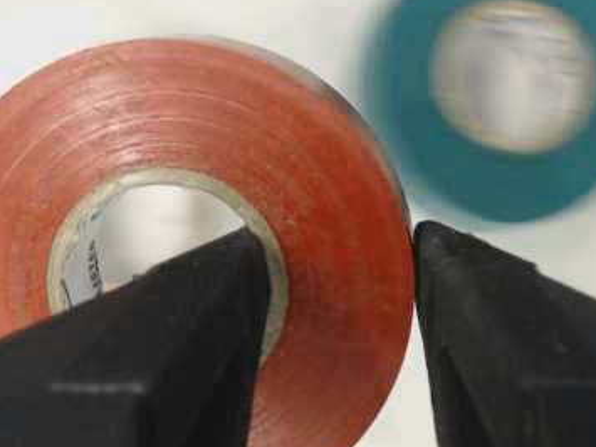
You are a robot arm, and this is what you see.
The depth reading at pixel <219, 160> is 6.1 inches.
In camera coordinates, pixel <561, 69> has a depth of 10.5 inches.
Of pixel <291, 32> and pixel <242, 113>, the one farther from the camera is pixel <291, 32>.
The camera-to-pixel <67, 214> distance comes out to 6.2 inches.
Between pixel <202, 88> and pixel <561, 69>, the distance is 5.5 inches.
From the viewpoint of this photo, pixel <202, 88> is 6.1 inches away.
